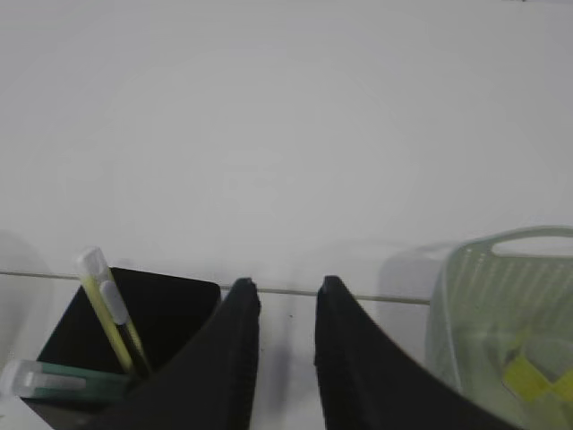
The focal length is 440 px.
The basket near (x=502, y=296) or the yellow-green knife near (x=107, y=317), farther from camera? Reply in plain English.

Out of the basket near (x=502, y=296) and the yellow-green knife near (x=107, y=317), the one further from the camera is the basket.

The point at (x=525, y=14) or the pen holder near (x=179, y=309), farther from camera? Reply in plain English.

Out of the point at (x=525, y=14) and the pen holder near (x=179, y=309), the one further from the camera is the point at (x=525, y=14).

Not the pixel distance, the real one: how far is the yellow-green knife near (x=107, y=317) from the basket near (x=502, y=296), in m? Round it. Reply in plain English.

The yellow-green knife near (x=107, y=317) and the basket near (x=502, y=296) sit about 0.25 m from each other.

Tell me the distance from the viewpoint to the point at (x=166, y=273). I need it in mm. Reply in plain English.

In this image, the depth of the point at (x=166, y=273) is roughly 363 mm.

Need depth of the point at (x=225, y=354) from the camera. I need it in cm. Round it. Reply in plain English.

The estimated depth of the point at (x=225, y=354) from the camera is 8 cm.

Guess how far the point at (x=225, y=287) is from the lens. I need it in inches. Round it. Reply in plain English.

The point at (x=225, y=287) has a depth from the camera of 14 in.

